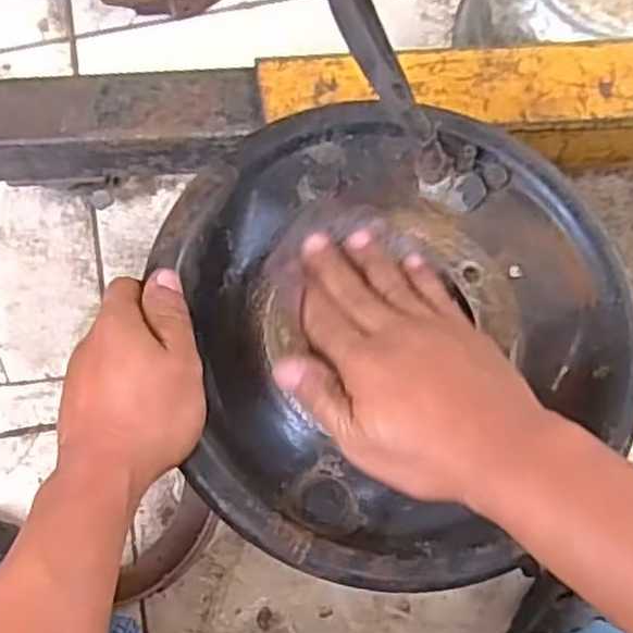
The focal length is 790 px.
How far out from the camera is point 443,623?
2.251ft

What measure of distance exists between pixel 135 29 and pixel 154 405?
0.597 metres

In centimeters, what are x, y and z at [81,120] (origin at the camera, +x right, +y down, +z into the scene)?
(-18.6, -15.0, 62.7)

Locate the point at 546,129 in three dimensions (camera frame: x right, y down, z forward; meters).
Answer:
(0.168, -0.134, 0.639)

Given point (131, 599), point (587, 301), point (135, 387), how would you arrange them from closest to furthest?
1. point (135, 387)
2. point (587, 301)
3. point (131, 599)

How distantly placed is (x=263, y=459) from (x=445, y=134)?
0.214 meters

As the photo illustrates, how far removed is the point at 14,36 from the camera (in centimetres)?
83.7

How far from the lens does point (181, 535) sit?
69.0 cm

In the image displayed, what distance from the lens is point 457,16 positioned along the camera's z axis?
84.2 cm

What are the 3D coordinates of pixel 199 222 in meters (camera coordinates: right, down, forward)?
(-0.066, -0.049, 0.440)

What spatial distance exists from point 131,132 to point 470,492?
418mm

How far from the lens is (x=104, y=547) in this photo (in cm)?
31.9

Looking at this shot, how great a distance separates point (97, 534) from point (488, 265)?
0.871 ft

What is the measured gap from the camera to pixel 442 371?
1.212 ft

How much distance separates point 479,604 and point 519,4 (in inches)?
20.06

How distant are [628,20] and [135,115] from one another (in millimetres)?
405

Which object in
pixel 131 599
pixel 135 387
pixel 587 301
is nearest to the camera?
pixel 135 387

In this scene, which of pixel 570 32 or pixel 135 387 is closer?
pixel 135 387

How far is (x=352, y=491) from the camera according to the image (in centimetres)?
42.3

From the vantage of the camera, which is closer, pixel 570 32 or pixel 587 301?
pixel 587 301

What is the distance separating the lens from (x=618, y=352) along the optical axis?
455 millimetres

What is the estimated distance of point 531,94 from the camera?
0.639 metres
